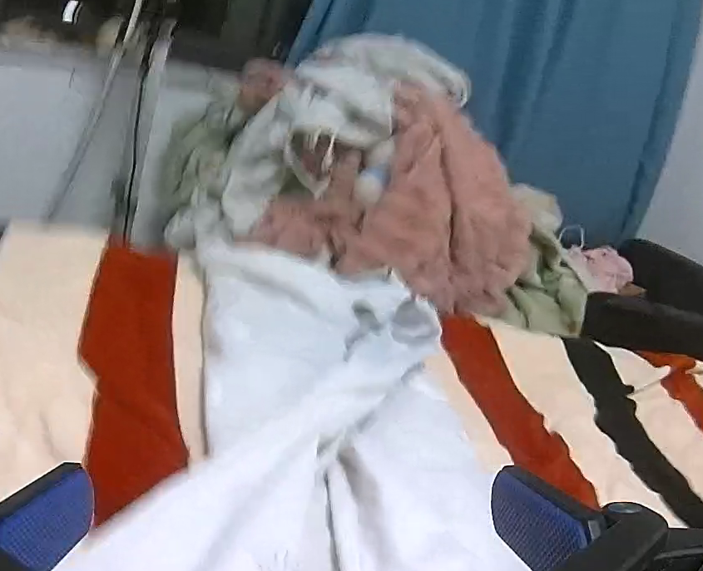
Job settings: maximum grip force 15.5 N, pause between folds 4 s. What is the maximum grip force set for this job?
15.5 N

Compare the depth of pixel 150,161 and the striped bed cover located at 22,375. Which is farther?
pixel 150,161

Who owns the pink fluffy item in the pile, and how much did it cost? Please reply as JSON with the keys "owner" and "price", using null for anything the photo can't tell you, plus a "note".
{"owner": null, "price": null, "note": "The photo can't show who owns it or what it cost."}

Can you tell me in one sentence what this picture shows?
A white garment lies spread out on a striped surface in front of a heap of pink, pale and green clothes or fabric, with a blue curtain behind and two gripper fingers at the bottom edge.

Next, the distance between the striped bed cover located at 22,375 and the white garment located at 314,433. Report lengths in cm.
around 22 cm

